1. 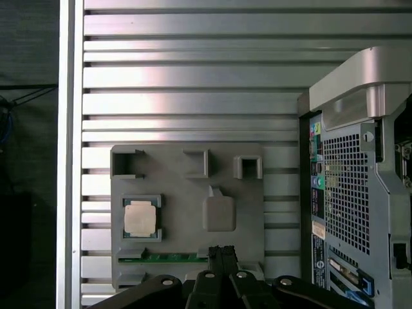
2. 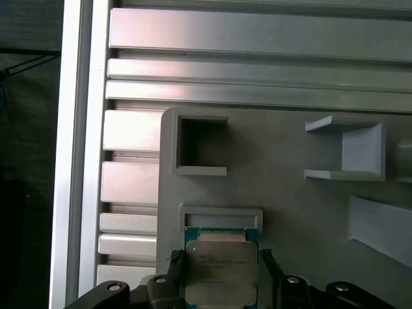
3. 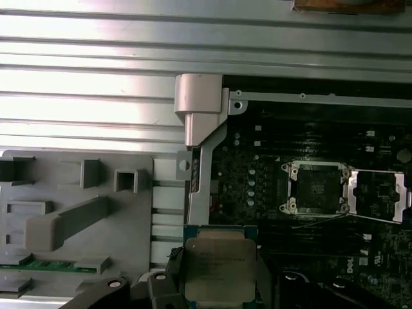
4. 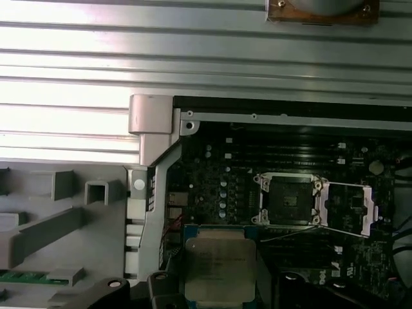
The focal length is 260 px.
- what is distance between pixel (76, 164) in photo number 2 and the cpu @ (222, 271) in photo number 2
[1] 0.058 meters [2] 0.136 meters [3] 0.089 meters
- [2] 0.136 meters
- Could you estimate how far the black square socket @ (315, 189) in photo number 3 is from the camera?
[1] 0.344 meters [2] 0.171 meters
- [1] 0.344 meters
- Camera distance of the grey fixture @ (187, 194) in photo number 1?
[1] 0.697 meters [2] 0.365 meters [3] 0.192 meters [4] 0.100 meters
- [2] 0.365 meters
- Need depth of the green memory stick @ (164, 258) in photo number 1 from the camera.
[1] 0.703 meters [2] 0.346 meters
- [2] 0.346 meters
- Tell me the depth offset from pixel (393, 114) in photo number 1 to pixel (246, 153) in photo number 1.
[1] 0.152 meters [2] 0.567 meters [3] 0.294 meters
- [1] 0.152 meters
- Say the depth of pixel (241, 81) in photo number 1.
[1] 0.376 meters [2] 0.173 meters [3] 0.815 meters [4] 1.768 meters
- [1] 0.376 meters
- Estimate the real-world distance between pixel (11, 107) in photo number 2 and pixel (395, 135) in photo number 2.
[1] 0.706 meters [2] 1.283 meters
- [2] 1.283 meters
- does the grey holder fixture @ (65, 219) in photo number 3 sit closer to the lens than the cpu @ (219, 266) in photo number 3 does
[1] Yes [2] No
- [2] No
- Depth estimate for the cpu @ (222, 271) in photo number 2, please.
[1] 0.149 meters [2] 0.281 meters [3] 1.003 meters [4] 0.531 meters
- [1] 0.149 meters
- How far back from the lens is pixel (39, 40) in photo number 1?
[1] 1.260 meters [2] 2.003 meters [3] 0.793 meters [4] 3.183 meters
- [1] 1.260 meters
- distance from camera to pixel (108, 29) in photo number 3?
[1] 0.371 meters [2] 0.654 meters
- [1] 0.371 meters
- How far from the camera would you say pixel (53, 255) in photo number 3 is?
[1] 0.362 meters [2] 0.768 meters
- [1] 0.362 meters
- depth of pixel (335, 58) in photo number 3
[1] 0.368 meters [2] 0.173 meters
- [1] 0.368 meters
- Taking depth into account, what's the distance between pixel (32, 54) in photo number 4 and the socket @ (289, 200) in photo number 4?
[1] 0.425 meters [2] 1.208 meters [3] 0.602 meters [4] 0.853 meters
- [1] 0.425 meters
